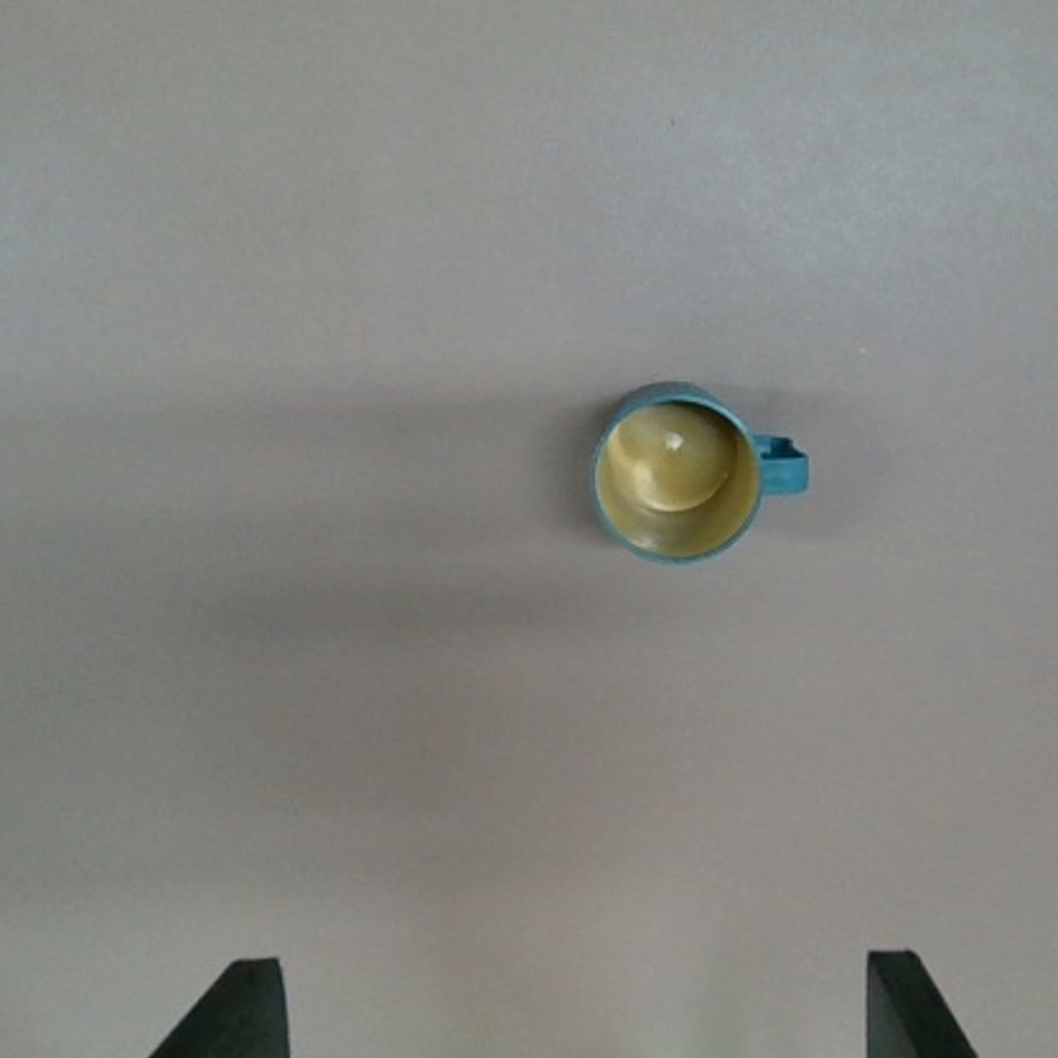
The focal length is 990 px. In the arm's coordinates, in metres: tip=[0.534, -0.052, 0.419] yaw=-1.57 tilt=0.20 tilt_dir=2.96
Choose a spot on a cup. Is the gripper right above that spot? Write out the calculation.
Cup: at (682, 471)
Spot straight below the gripper: (640, 496)
Offset right in the picture ≈ 0.024 m
Offset up in the picture ≈ 0.013 m
Picture right, in the arm's axes = (cos(yaw), sin(yaw)) = (cos(-1.57), sin(-1.57)) = (0.001, -1.000)
Picture up, in the arm's axes = (-sin(yaw), cos(yaw)) = (1.000, 0.001)
Move = offset right × picture right + offset up × picture up = 0.024 × (0.001, -1.000) + 0.013 × (1.000, 0.001) = (0.013, -0.024) m
Goal = tip + move = (0.534, -0.052) + (0.013, -0.024) = (0.547, -0.076) m
Distance to move = √(0.013² + (-0.024)²) = 0.027 m
Lined up (within 0.02 m)? 0.027 ≥ 0.02, so no
